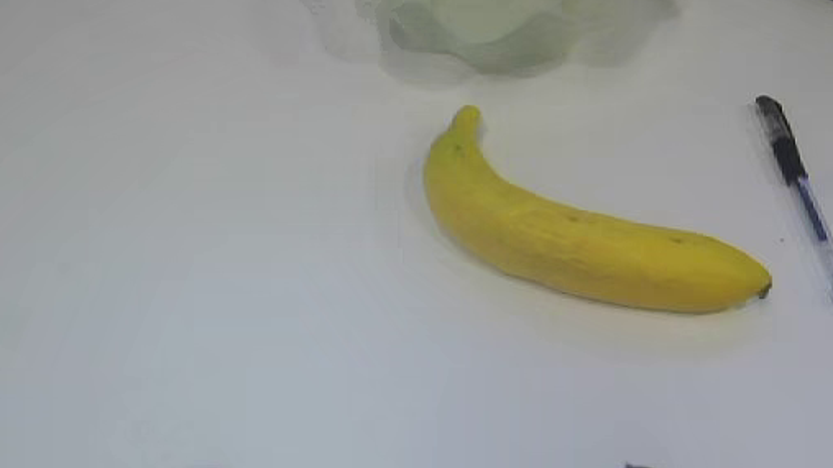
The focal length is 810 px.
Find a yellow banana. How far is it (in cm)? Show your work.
Position in the image: (584, 237)
Endpoints: (426, 157), (716, 311)
Size in pixels = √((716 − 426)² + (311 − 157)²) = 328 px
Real size ≈ 16.9 cm
Depth = focal length × real size / size in pixels = 810 × 16.9 / 328 = 41.7 cm
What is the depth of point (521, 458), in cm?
36.5
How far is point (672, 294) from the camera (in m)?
0.387
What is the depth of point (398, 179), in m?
0.473
